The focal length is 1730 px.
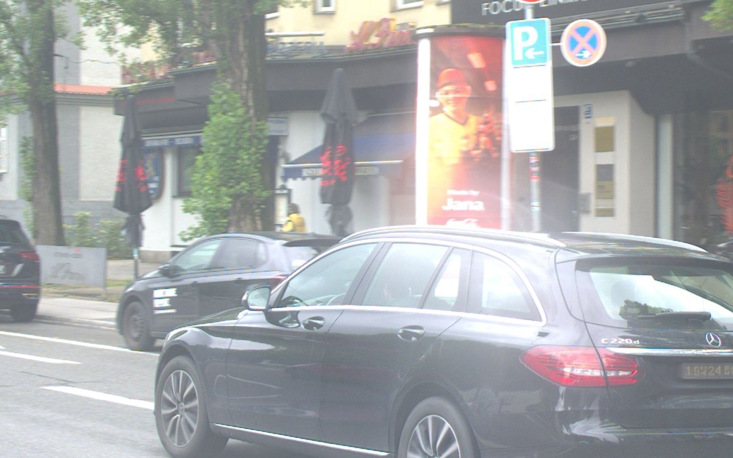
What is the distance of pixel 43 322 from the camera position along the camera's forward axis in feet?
85.6

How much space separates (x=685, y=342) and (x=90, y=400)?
802 cm

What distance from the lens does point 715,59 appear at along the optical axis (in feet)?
87.7

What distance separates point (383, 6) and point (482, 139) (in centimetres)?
1340

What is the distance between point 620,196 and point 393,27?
6.95 meters

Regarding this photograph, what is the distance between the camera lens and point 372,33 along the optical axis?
35.6 meters

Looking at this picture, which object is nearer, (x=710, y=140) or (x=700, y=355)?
(x=700, y=355)

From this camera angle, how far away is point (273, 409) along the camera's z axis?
9.92m

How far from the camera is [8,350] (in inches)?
784

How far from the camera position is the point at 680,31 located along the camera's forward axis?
27395 mm

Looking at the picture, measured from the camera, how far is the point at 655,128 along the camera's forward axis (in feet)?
98.7

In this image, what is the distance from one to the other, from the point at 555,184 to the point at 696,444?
85.4 feet

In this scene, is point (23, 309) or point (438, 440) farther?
point (23, 309)

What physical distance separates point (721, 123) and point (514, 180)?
8.01 m

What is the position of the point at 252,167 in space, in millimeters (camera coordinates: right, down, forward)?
(-1900, -1022, 28830)

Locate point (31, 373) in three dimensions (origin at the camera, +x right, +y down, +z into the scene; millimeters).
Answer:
(-3320, 1418, 17124)

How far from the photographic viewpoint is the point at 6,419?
12.8 metres

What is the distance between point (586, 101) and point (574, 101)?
14.9 inches

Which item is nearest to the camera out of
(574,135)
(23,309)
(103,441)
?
(103,441)

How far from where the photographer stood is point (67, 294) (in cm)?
3244

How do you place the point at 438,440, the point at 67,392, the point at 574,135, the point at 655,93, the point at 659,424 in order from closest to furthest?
the point at 659,424
the point at 438,440
the point at 67,392
the point at 655,93
the point at 574,135

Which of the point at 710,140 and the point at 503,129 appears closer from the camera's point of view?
the point at 503,129

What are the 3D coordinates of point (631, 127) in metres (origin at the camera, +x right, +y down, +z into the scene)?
(4.64, -1.76, 30.24)
